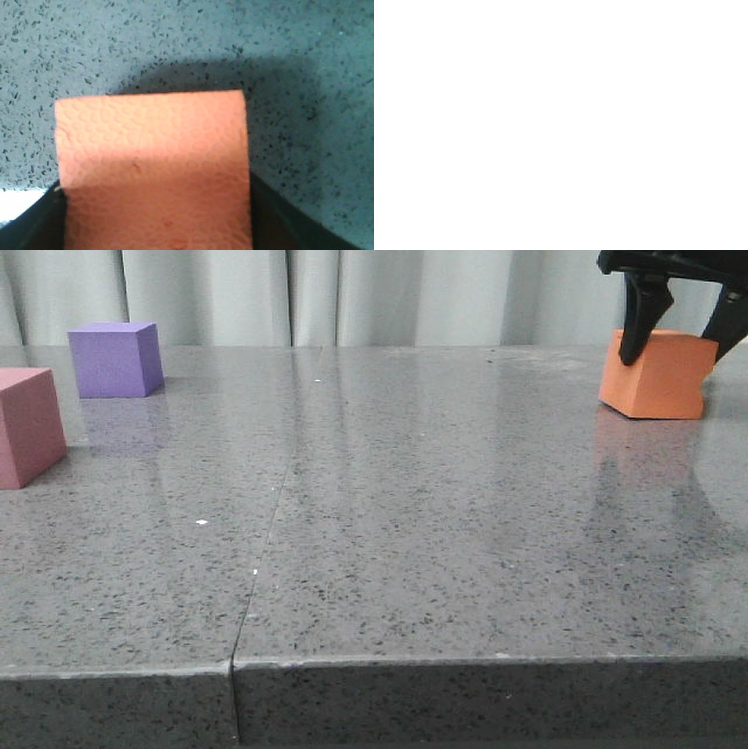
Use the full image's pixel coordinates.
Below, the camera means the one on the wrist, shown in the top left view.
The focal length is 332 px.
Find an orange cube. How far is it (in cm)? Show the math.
Pixel: (152, 156)
Endpoints: (63, 190), (249, 183)
Size in the image = √((249 − 63)² + (190 − 183)²) = 186 px
Physical size ≈ 5.5 cm
Depth = focal length × physical size / size in the image = 332 × 5.5 / 186 = 9.8 cm
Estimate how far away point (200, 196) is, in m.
0.10
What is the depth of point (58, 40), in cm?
17.3
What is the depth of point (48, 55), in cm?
17.4
